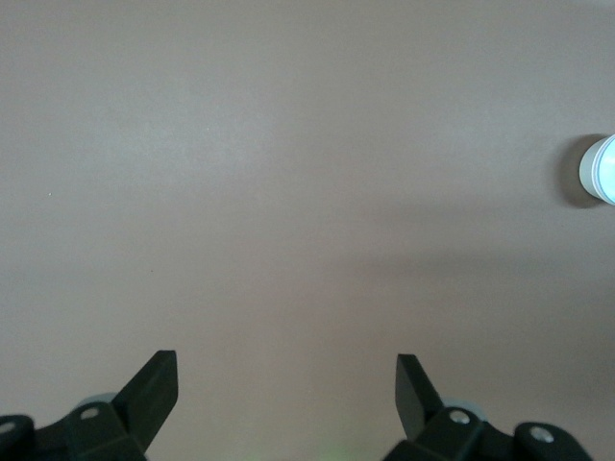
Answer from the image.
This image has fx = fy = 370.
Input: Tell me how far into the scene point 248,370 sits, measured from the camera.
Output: 66.0 centimeters.
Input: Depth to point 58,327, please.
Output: 64.9 centimeters.
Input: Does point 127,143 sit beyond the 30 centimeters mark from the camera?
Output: Yes.
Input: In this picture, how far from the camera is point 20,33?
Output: 57.0 centimeters.
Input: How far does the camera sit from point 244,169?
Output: 60.4 centimeters.
